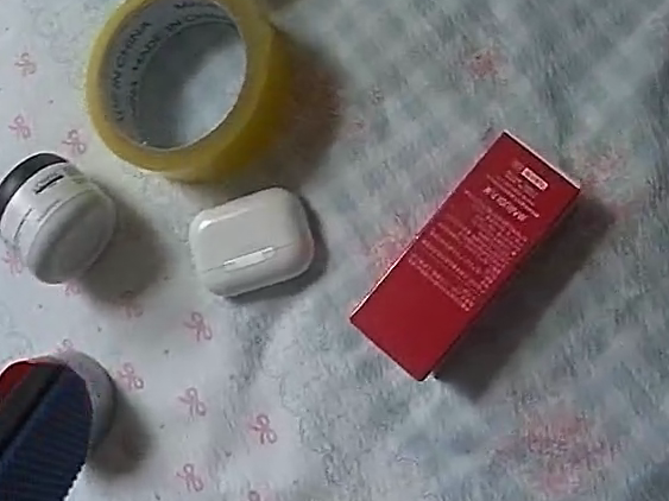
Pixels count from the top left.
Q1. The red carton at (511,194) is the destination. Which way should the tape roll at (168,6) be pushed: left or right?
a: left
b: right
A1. b

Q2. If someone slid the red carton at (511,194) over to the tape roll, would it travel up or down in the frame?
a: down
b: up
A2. b

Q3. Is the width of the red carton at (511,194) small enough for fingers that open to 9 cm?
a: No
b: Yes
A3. b

